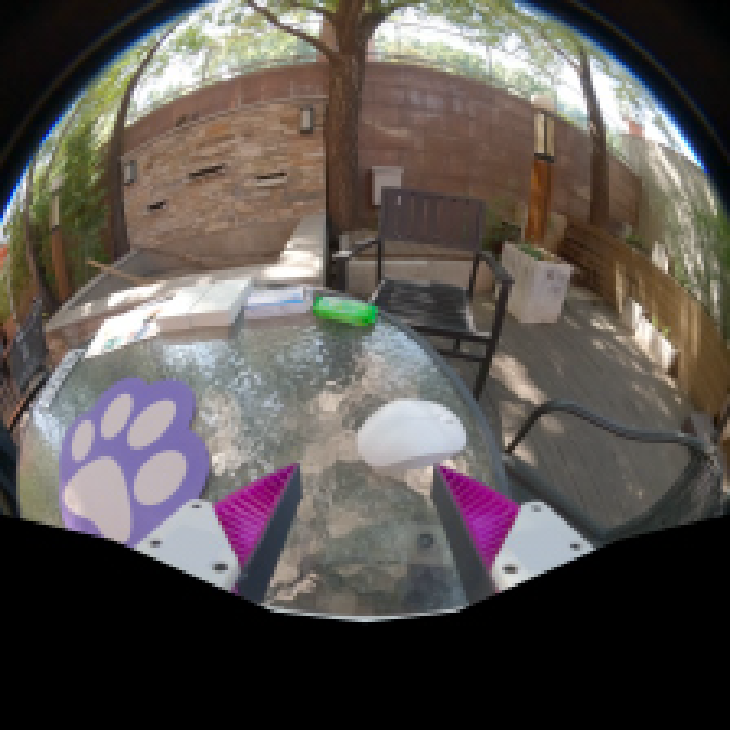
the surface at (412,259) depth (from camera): 211 centimetres
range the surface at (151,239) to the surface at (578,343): 450 centimetres
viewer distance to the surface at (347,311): 40 centimetres
